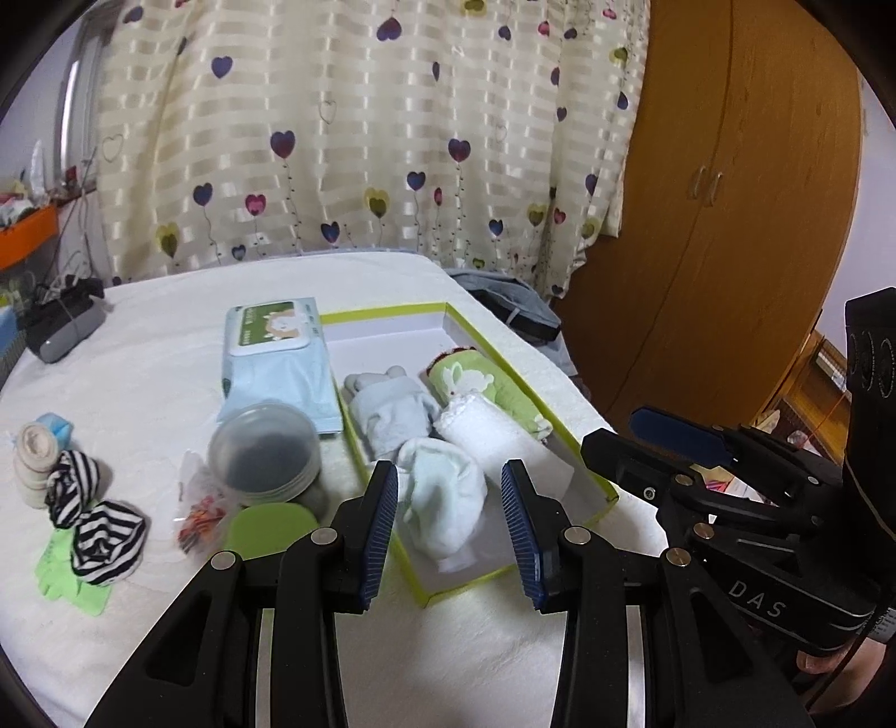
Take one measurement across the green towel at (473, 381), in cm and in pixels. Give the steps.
Physical size ≈ 9.5 cm
Edges: (431, 365), (536, 406)
Size in pixels = √((536 - 431)² + (406 - 365)²) = 113 px
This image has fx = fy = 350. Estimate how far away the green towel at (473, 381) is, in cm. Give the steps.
Depth = focal length · physical size / size in pixels = 350 · 9.5 / 113 = 29.4 cm
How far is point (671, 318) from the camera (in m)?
0.79
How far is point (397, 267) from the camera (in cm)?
53.6
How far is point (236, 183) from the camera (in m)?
0.51
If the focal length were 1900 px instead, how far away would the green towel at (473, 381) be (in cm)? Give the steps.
Depth = focal length · physical size / size in pixels = 1900 · 9.5 / 113 = 159.7 cm
